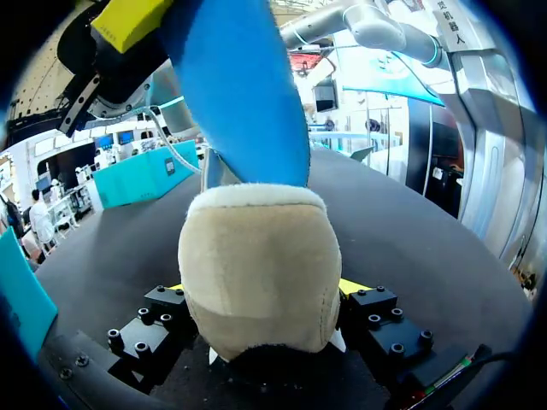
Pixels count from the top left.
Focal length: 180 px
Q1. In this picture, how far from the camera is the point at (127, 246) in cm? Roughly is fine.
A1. I'd say 23 cm.

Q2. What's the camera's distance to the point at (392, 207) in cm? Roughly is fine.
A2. That's 27 cm.

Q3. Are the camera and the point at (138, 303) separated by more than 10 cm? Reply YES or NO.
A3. YES.

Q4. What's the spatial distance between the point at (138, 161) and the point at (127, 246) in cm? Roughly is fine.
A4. I'd say 28 cm.

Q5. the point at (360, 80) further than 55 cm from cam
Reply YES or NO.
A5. YES.

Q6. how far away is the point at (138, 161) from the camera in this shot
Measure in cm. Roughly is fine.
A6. Maybe 39 cm.

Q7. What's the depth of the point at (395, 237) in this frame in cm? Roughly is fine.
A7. Somewhere near 20 cm.

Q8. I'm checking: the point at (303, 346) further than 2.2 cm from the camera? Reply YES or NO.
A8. YES.

